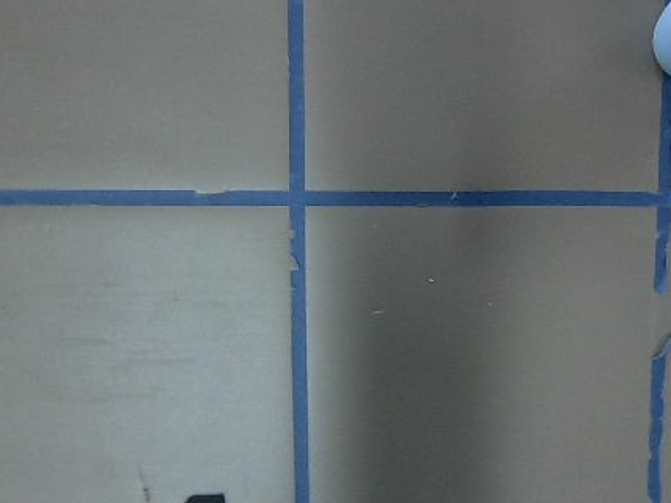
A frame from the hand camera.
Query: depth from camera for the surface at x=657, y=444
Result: 48.8 cm
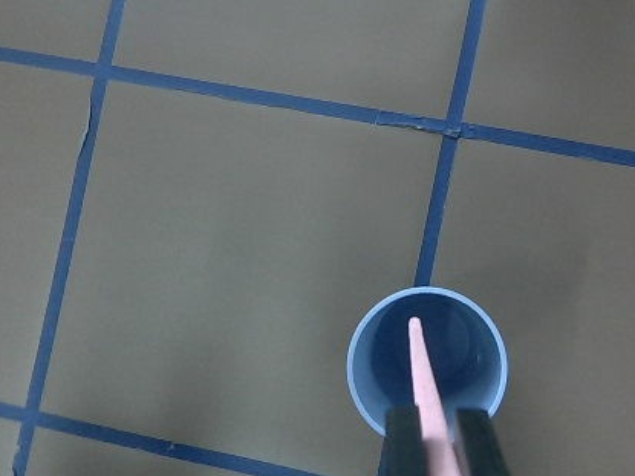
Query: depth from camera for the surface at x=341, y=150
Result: 46.6 cm
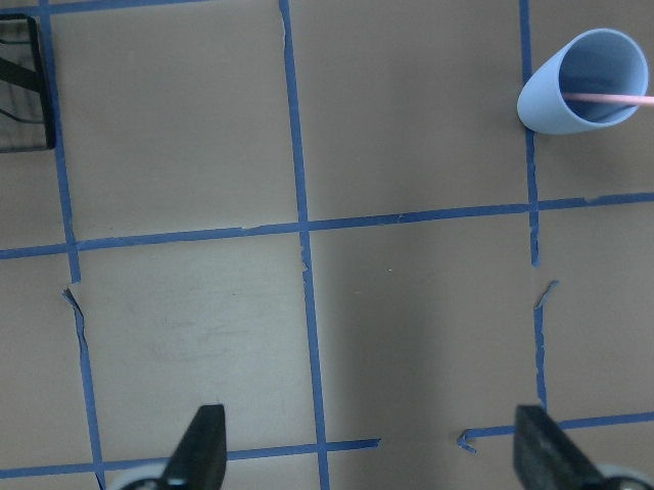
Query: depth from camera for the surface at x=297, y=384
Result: 50.6 cm
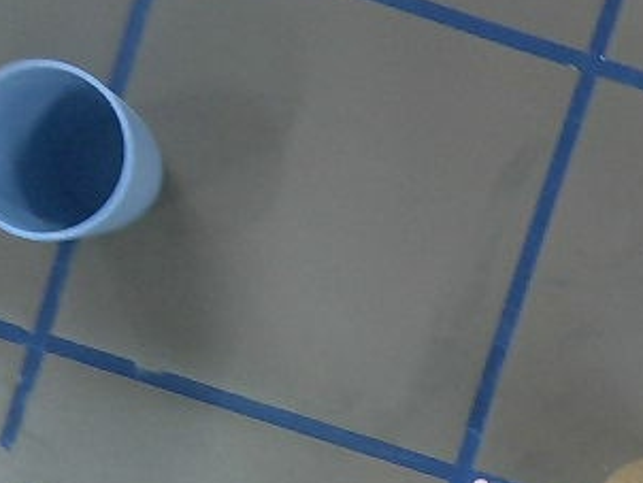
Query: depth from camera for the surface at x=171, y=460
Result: 56.5 cm
